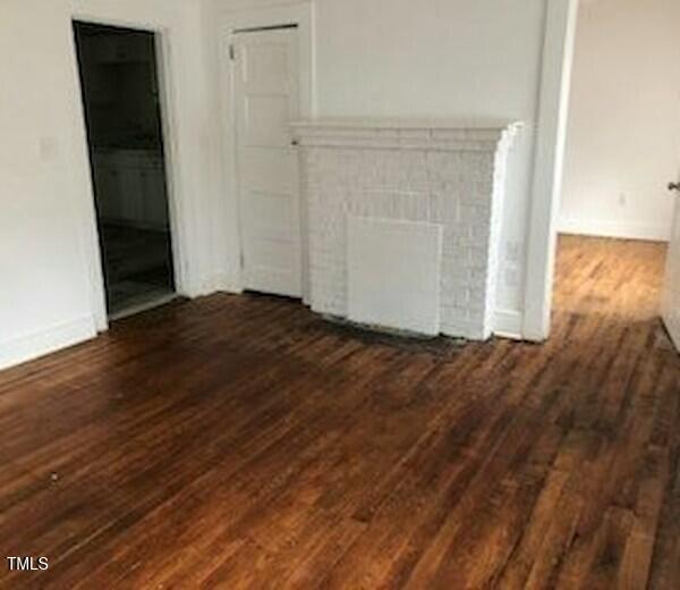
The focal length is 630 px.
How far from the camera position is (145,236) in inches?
276

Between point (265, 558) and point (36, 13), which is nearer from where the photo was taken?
point (265, 558)

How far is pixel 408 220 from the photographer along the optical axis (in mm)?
4039

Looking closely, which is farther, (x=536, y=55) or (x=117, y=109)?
(x=117, y=109)

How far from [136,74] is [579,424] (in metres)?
6.62

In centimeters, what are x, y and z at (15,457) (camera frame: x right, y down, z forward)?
(-142, 71, 275)

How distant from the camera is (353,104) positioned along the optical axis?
14.1 ft

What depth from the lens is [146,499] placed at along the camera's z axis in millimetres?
2439

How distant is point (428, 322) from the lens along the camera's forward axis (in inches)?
161

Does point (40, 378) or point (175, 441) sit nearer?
point (175, 441)

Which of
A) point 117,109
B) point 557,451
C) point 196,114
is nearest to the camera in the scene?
point 557,451

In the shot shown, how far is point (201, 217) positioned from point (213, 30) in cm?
140

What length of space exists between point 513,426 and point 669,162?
4.80 metres

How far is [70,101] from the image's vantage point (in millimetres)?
3838

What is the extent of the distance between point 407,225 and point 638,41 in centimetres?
407

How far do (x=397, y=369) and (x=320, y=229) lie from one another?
1272 mm

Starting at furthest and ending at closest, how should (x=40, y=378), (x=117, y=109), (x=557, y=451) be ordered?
1. (x=117, y=109)
2. (x=40, y=378)
3. (x=557, y=451)

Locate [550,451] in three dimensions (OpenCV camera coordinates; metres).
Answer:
(0.92, 0.68, 2.76)

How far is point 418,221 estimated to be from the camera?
4008 millimetres

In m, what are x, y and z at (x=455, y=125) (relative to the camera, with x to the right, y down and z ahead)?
(0.68, -1.01, 3.75)

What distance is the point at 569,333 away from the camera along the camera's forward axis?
164 inches

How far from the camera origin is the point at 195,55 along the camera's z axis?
477cm

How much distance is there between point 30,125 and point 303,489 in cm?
265
